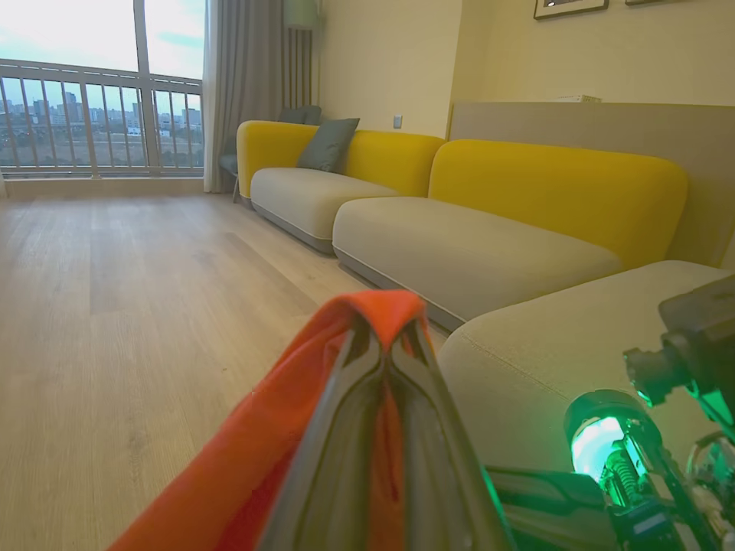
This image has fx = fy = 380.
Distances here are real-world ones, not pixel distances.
Question: What's the distance between pixel x=302, y=116 and pixel x=169, y=185? Reply in plain English.
Answer: Estimated: 1.34 m.

Question: What's the distance between pixel x=63, y=497 and pixel x=470, y=72? Reply in plain English.
Answer: Estimated: 2.67 m.

Question: What's the distance between pixel x=264, y=100 and pixel x=627, y=225? Reply in plain English.
Answer: Estimated: 3.38 m.

Question: Is pixel x=627, y=225 nearer than 2 m to the camera or not?
Answer: yes

Question: i need the depth for pixel x=470, y=72
Reply in plain English.
Answer: Roughly 2.33 m from the viewpoint.

Question: How far away from the viewer does pixel x=63, y=497 sit? Reply in plain English.
Answer: I'd say 0.70 m.

